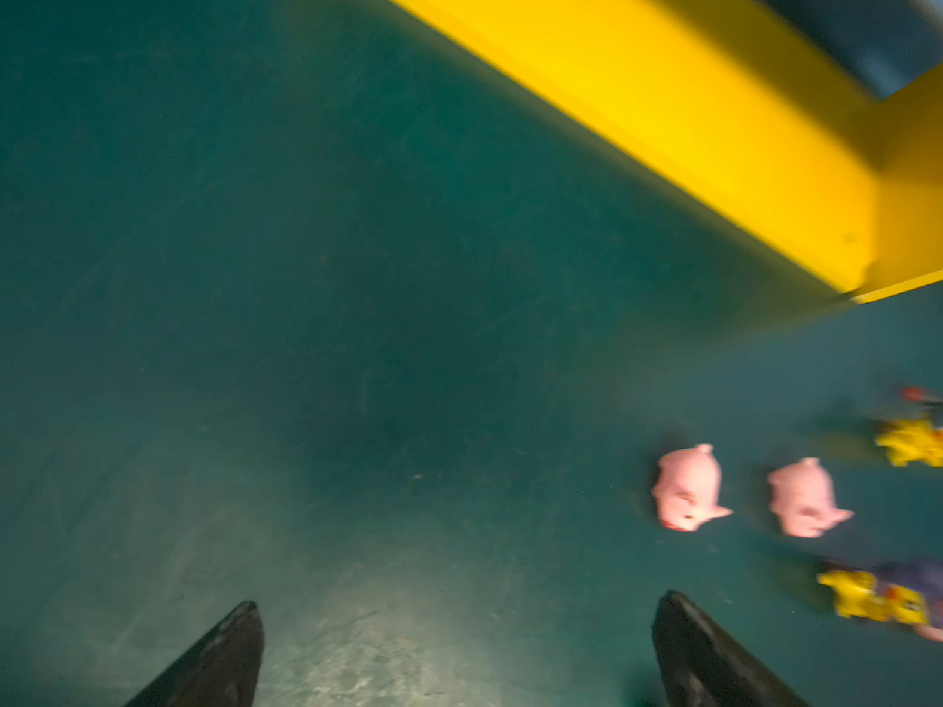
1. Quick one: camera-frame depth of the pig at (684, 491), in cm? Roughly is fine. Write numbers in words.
Twenty-three centimetres.
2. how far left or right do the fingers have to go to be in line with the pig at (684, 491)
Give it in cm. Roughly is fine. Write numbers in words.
Thirteen centimetres to the right.
